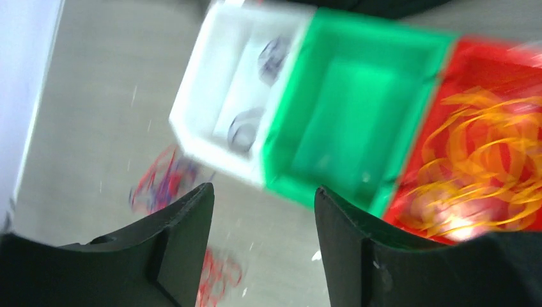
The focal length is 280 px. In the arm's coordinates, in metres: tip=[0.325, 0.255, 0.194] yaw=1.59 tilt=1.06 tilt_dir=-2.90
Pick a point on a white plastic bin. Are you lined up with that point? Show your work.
White plastic bin: pixel (228, 96)
Spot straight below the gripper: (323, 193)
Offset right in the picture: about -0.122 m
Offset up in the picture: about 0.131 m
Picture right, in the arm's axes = (cos(yaw), sin(yaw)) = (cos(1.59), sin(1.59)) = (-0.019, 1.000)
Picture up, in the arm's axes = (-sin(yaw), cos(yaw)) = (-1.000, -0.019)
Move = offset right * picture right + offset up * picture up = -0.122 * (-0.019, 1.000) + 0.131 * (-1.000, -0.019) = (-0.129, -0.124) m
Target = tip + move = (0.325, 0.255) + (-0.129, -0.124) = (0.196, 0.131) m
Distance to move = sqrt((-0.129)^2 + (-0.124)^2) = 0.179 m
Lined up (within 0.02 m)? 0.179 >= 0.02, so no
